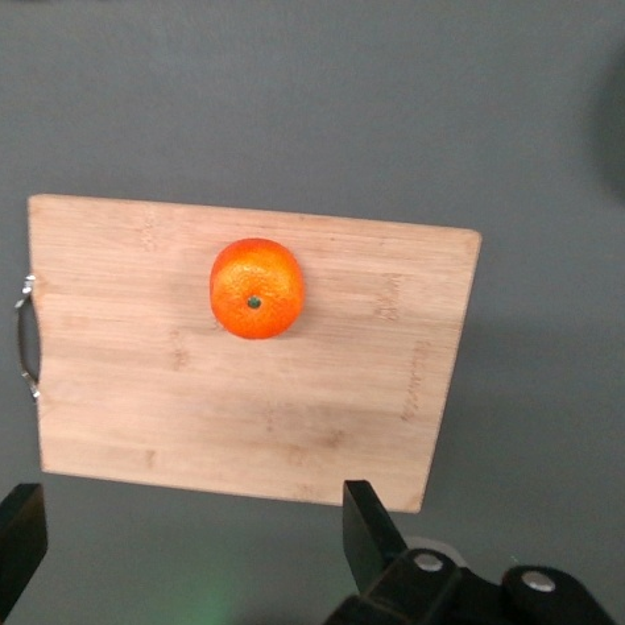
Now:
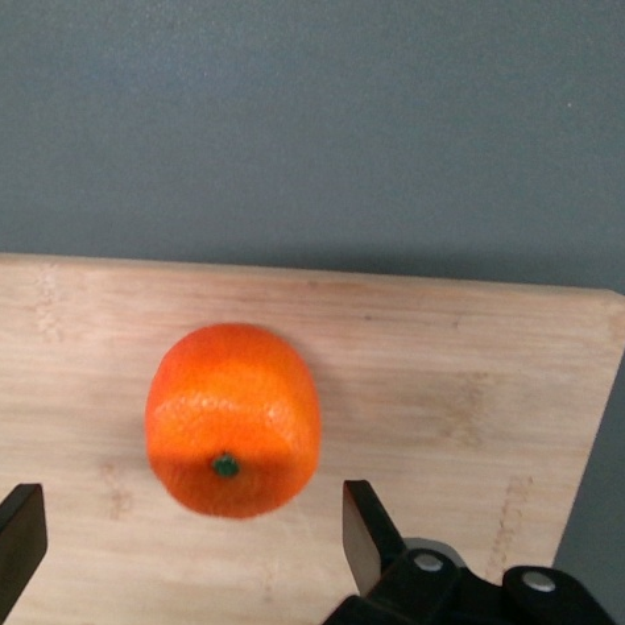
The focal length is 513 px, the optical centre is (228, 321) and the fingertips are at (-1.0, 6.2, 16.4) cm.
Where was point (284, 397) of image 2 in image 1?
[287, 270]
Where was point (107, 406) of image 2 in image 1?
[178, 292]
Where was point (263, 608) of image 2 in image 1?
[266, 435]
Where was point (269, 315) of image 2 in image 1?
[277, 236]
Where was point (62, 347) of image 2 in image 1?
[155, 254]
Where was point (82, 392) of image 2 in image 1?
[164, 283]
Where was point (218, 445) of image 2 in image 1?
[251, 290]
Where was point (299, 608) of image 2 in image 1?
[290, 435]
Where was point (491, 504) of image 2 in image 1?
[405, 359]
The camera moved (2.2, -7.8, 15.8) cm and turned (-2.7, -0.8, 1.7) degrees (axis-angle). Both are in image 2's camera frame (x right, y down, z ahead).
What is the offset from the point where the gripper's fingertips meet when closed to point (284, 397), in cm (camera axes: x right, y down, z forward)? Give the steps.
Match in image 1: (287, 270)
Lens distortion: small
Corrected for the turn = (287, 270) rotated by (2.7, 0.8, -1.7) degrees = (293, 243)
Shift in y = 243 - 397 = -154 px
Pixels from centre = 243 - 321 = -78 px
Depth = (focal length * move down - pixels from centre * move ahead) / shift = (513 * (-7.8) - (-78) * 15.8) / (-154) = (-4001.4 - (-1232.4)) / (-154) = -2769 / (-154) = 18.0 cm
Right of the camera = (x - centre x) * depth / focal length = (284 - 228) * 18.0 / 513 = 2.0 cm
Down from the camera = (y - centre y) * depth / focal length = (397 - 321) * 18.0 / 513 = 2.7 cm
From the fingertips = (right, down, depth) - fingertips = (2.0, 2.7, 18.0) - (-1.0, 6.2, 16.4) = (3.0, -3.5, 1.6) cm
Would the fingertips close on that exact spot? no
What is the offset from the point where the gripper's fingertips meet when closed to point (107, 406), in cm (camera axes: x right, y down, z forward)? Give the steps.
Match in image 1: (178, 292)
Lens distortion: small
Corrected for the turn = (178, 292) rotated by (2.7, 0.8, -1.7) degrees = (184, 269)
Shift in y = 269 - 406 = -137 px
Pixels from centre = 269 - 321 = -52 px
Depth = (focal length * move down - pixels from centre * move ahead) / shift = (513 * (-7.8) - (-52) * 15.8) / (-137) = (-4001.4 - (-821.6)) / (-137) = -3179.8 / (-137) = 23.2 cm
Right of the camera = (x - centre x) * depth / focal length = (107 - 228) * 23.2 / 513 = -5.5 cm
Down from the camera = (y - centre y) * depth / focal length = (406 - 321) * 23.2 / 513 = 3.8 cm
From the fingertips = (right, down, depth) - fingertips = (-5.5, 3.8, 23.2) - (-1.0, 6.2, 16.4) = (-4.5, -2.4, 6.8) cm
Would the fingertips close on that exact spot? no
